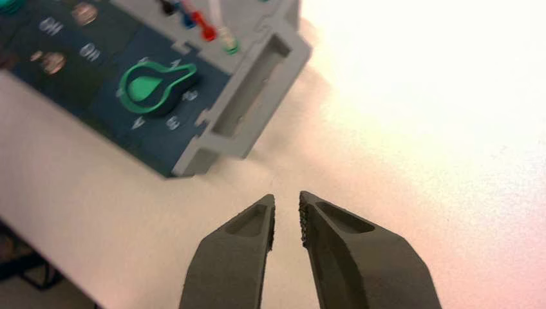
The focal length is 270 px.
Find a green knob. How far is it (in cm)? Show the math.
Location: (154, 85)
Opposite edges: (119, 87), (186, 89)
Apparent size = √((186 - 119)² + (89 - 87)²) = 67 px
Physical size ≈ 5.3 cm
Depth = focal length · physical size / apparent size = 270 · 5.3 / 67 = 21.4 cm
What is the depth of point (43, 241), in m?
0.34
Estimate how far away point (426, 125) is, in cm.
31.5
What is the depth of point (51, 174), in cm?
33.8
